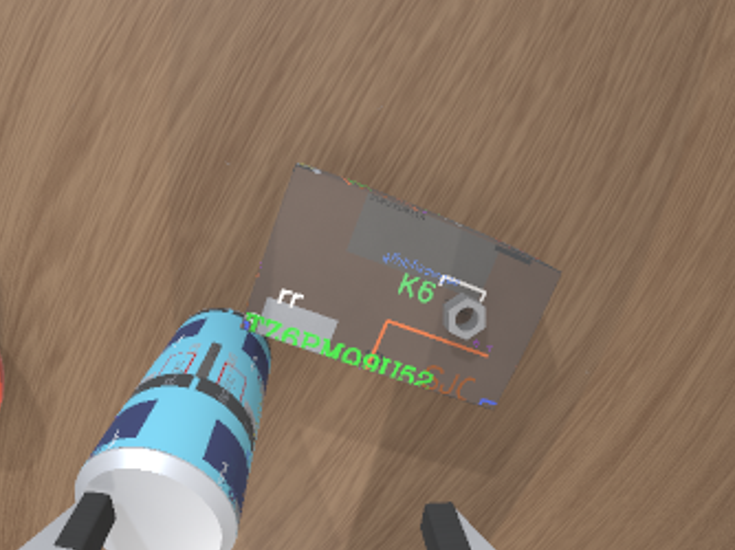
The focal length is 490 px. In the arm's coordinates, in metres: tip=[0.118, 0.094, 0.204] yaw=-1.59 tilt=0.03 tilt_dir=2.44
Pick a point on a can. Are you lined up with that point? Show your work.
Can: pixel (183, 447)
Where the gripper would land: (289, 337)
Offset right in the image: about -0.024 m
Offset up in the image: about 0.015 m (as if seen from straight overhead; perspective puts the point's pixel below the landing spot)
Image right, in the arm's axes = (cos(yaw), sin(yaw)) = (cos(-1.59), sin(-1.59)) = (-0.019, -1.000)
Image up, in the arm's axes = (-sin(yaw), cos(yaw)) = (1.000, -0.019)
Move = offset right * image right + offset up * image up = -0.024 * (-0.019, -1.000) + 0.015 * (1.000, -0.019) = (0.015, 0.024) m
New position = tip + move = (0.118, 0.094) + (0.015, 0.024) = (0.133, 0.118) m
Distance to move = sqrt(0.015^2 + 0.024^2) = 0.028 m
Lined up (within 0.02 m)? 0.028 >= 0.02, so no
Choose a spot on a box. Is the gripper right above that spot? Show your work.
Box: pixel (395, 289)
Where the gripper would land: (289, 337)
Offset right in the image: about 0.045 m
Offset up in the image: about 0.041 m
Image right, in the arm's axes = (cos(yaw), sin(yaw)) = (cos(-1.59), sin(-1.59)) = (-0.019, -1.000)
Image up, in the arm's axes = (-sin(yaw), cos(yaw)) = (1.000, -0.019)
Move = offset right * image right + offset up * image up = 0.045 * (-0.019, -1.000) + 0.041 * (1.000, -0.019) = (0.040, -0.046) m
New position = tip + move = (0.118, 0.094) + (0.040, -0.046) = (0.158, 0.048) m
Distance to move = sqrt(0.040^2 + (-0.046)^2) = 0.061 m
Lined up (within 0.02 m)? 0.061 >= 0.02, so no
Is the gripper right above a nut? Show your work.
Nut: pixel (472, 322)
Where the gripper would land: (289, 337)
Offset right in the image: about 0.079 m
Offset up in the image: about 0.028 m
Image right, in the arm's axes = (cos(yaw), sin(yaw)) = (cos(-1.59), sin(-1.59)) = (-0.019, -1.000)
Image up, in the arm's axes = (-sin(yaw), cos(yaw)) = (1.000, -0.019)
Move = offset right * image right + offset up * image up = 0.079 * (-0.019, -1.000) + 0.028 * (1.000, -0.019) = (0.026, -0.080) m
New position = tip + move = (0.118, 0.094) + (0.026, -0.080) = (0.144, 0.014) m
Distance to move = sqrt(0.026^2 + (-0.080)^2) = 0.084 m
Lined up (within 0.02 m)? 0.084 >= 0.02, so no
